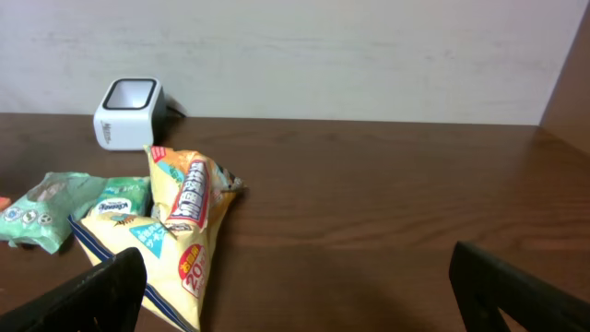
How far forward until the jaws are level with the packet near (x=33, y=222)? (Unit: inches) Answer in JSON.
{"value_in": 6.5}

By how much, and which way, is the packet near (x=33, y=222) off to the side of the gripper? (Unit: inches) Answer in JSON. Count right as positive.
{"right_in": -10.0}

